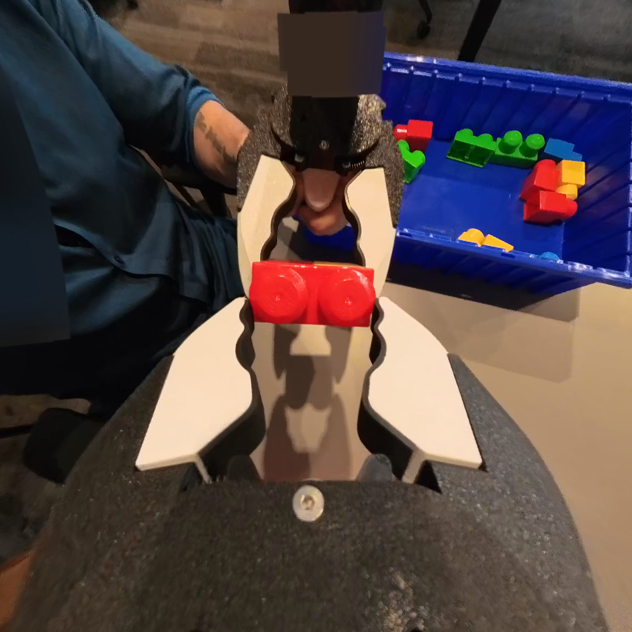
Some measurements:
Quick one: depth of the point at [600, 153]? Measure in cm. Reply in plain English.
Measured from the camera, the point at [600, 153] is 37.6 centimetres away.
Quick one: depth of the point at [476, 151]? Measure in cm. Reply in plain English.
Measured from the camera, the point at [476, 151] is 42.4 centimetres away.
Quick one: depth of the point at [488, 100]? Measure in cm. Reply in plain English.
Measured from the camera, the point at [488, 100] is 38.7 centimetres away.
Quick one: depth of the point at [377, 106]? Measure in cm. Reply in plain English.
Measured from the camera, the point at [377, 106] is 17.2 centimetres away.
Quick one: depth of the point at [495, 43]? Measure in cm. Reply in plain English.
Measured from the camera, the point at [495, 43] is 147.5 centimetres away.
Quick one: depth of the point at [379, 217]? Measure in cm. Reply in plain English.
Measured from the camera, the point at [379, 217] is 17.2 centimetres away.
